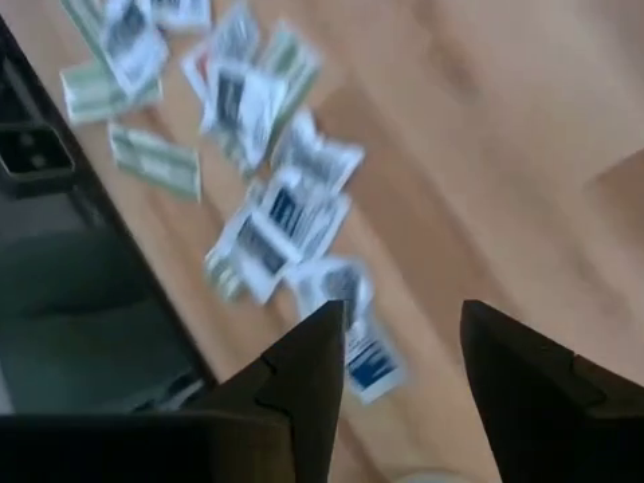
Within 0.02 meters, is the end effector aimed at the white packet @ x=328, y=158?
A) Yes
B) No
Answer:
B
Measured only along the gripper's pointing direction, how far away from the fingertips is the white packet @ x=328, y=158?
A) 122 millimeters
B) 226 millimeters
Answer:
A
